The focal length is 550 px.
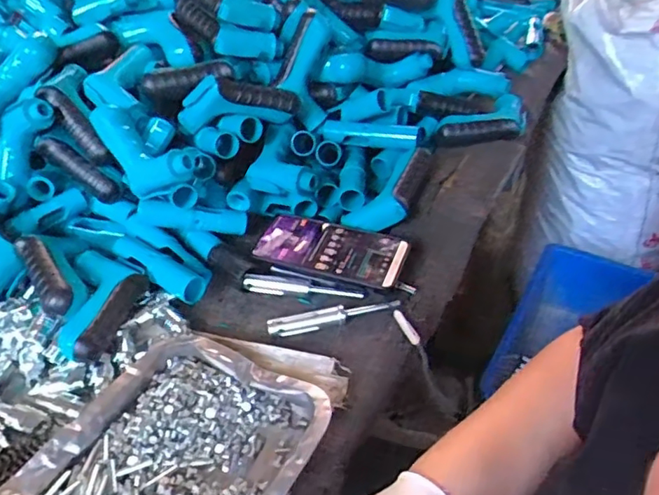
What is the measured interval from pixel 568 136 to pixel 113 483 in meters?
0.94

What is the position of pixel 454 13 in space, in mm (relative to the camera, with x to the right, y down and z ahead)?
(179, -334, 782)

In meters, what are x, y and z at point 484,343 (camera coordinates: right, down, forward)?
(0.314, 0.195, 1.109)

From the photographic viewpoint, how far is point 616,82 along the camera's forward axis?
928 mm

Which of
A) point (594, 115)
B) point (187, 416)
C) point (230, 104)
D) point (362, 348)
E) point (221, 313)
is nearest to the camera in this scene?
point (187, 416)

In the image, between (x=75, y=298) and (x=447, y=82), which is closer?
(x=75, y=298)

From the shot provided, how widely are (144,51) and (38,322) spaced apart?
373 millimetres

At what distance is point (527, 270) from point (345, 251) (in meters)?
0.68

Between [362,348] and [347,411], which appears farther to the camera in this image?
[362,348]

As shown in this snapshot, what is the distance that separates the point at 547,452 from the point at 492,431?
39mm

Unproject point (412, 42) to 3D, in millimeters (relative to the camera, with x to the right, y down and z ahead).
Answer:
(120, -295, 790)

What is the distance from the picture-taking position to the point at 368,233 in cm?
61.1

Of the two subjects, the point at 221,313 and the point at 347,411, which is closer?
the point at 347,411

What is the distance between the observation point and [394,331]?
528mm

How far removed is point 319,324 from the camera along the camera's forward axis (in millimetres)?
535

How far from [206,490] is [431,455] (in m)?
0.17

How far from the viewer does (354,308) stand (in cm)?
54.6

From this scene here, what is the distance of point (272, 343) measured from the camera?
20.28 inches

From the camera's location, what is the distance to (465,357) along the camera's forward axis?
1119 millimetres

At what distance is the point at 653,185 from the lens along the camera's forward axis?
1.00 metres

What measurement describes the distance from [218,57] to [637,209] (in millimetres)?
808

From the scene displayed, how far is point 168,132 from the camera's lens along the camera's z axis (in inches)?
25.20

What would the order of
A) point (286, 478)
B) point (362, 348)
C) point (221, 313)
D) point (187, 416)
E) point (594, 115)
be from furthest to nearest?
point (594, 115), point (221, 313), point (362, 348), point (187, 416), point (286, 478)
